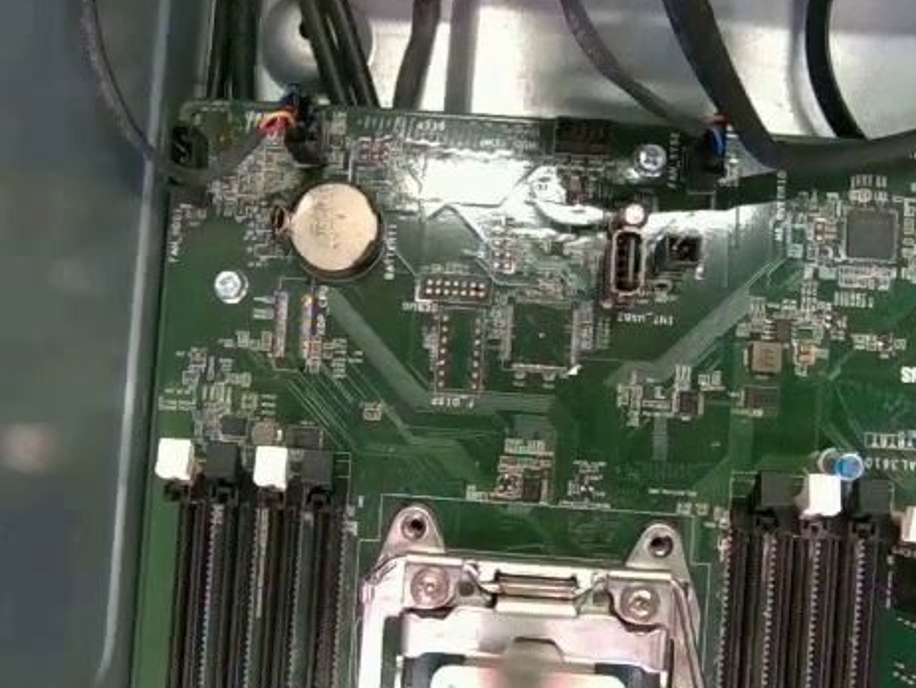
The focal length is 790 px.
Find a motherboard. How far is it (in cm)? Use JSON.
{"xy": [544, 413], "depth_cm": 18.0}
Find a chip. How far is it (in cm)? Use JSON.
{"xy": [869, 227], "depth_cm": 18.0}
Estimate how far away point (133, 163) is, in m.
0.17
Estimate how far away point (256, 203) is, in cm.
18.3
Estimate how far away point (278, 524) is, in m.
0.18
